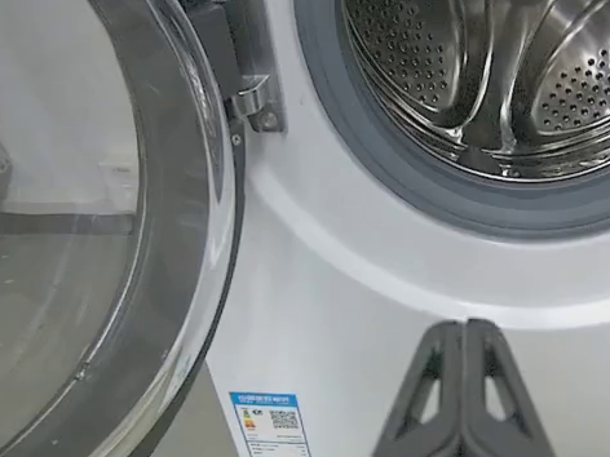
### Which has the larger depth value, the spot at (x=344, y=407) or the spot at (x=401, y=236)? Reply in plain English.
From the camera's viewpoint, the farther of the spot at (x=344, y=407) and the spot at (x=401, y=236) is the spot at (x=344, y=407).

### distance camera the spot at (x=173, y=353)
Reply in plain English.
Looking through the camera, the spot at (x=173, y=353) is about 0.344 meters away.

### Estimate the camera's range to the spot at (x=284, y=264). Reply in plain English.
Looking through the camera, the spot at (x=284, y=264) is about 0.554 meters away.

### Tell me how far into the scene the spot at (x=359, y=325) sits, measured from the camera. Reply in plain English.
The spot at (x=359, y=325) lies at roughly 0.566 meters from the camera.

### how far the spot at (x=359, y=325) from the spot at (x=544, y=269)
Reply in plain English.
The spot at (x=359, y=325) and the spot at (x=544, y=269) sit about 0.171 meters from each other.

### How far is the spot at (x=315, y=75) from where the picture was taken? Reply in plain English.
The camera sees the spot at (x=315, y=75) at a depth of 0.487 meters.

